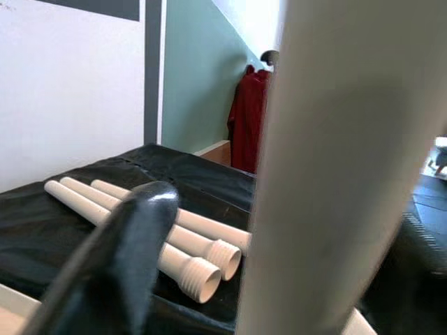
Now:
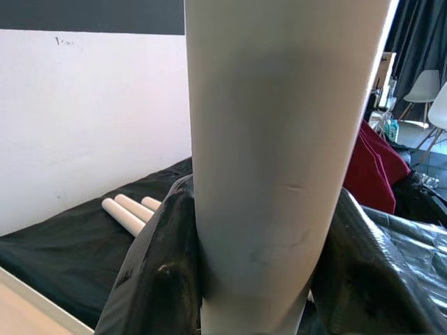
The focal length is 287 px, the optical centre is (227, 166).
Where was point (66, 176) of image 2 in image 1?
[0, 158]
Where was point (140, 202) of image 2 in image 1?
[90, 184]
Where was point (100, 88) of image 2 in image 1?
[44, 65]
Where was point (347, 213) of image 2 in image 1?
on the gripper
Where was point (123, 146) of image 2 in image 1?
[69, 131]
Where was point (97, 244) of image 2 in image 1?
[40, 225]
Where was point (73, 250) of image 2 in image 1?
[11, 231]
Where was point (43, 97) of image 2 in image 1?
out of view
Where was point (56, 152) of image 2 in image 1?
out of view
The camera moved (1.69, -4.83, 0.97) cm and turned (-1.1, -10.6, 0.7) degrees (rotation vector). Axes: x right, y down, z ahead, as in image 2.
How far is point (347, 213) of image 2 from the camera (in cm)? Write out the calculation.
Same point in image 1: it moves with the camera, so can't triangulate
Depth by eye ≈ 6.4 cm
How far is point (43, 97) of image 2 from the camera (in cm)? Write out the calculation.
Same point in image 1: out of view, so can't triangulate
Depth by eye ≈ 58.2 cm
